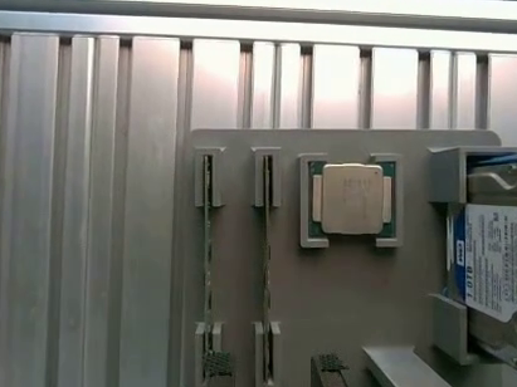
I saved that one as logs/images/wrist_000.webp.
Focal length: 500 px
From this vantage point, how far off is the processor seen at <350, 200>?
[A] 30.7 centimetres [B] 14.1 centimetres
A
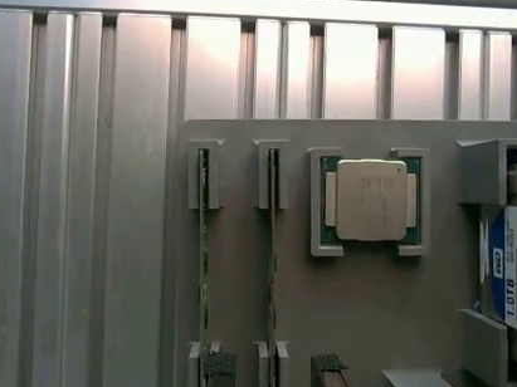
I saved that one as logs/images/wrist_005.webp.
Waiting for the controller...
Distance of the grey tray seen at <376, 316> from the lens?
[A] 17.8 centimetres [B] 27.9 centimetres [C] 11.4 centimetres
B
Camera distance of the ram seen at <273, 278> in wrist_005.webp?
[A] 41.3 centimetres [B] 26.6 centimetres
B
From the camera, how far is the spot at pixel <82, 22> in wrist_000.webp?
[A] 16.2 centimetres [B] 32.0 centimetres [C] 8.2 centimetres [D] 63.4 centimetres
B
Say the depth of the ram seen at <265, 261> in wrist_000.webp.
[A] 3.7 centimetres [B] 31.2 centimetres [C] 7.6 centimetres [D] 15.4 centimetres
B
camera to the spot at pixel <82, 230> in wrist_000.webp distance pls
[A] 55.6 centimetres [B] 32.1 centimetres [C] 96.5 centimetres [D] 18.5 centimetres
B
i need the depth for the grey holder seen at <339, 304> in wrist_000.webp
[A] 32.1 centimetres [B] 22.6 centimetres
A
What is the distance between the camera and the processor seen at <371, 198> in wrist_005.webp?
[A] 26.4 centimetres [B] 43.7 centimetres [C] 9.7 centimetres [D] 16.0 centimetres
A
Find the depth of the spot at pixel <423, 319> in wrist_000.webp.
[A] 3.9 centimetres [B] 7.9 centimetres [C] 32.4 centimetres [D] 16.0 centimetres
C
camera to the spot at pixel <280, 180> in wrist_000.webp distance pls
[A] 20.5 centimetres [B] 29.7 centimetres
B
